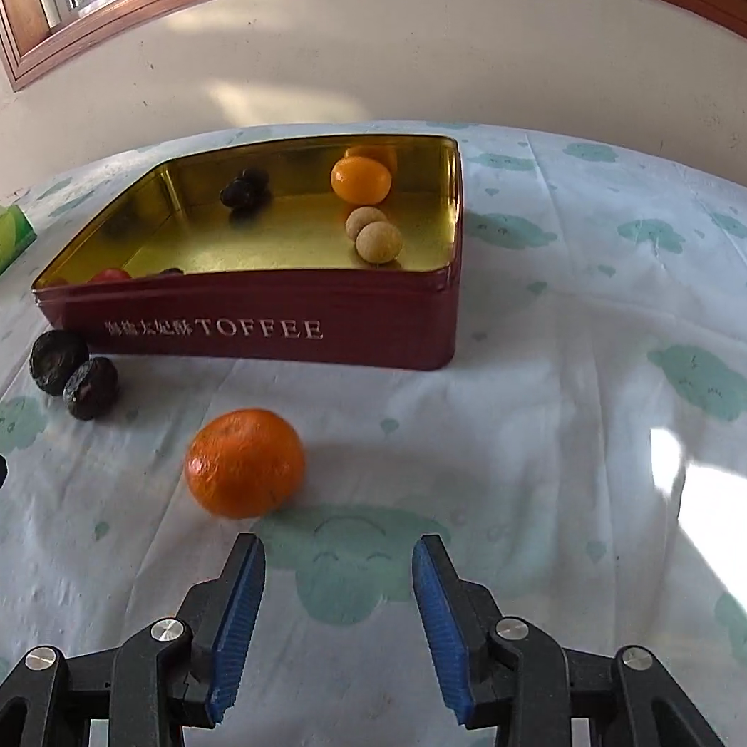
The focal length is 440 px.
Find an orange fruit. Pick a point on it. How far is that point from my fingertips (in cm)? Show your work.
Where the fingertips would meet: pixel (341, 555), depth ≈ 12.9 cm
Orange fruit: pixel (246, 456), depth ≈ 13.8 cm
Ahead = object depth - fingertip depth = 13.8 - 12.9 = 0.9 cm
Right of the fingertips ≈ -3.0 cm
Down from the fingertips ≈ -2.9 cm
Distance = √(ahead² + right² + down²) = √(0.9² + (-3.0)² + (-2.9)²) = 4.3 cm
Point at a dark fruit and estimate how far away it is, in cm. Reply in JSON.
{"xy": [60, 350], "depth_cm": 20.5}
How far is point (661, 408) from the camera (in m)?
0.158
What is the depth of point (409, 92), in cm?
45.4
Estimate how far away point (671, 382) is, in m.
0.165
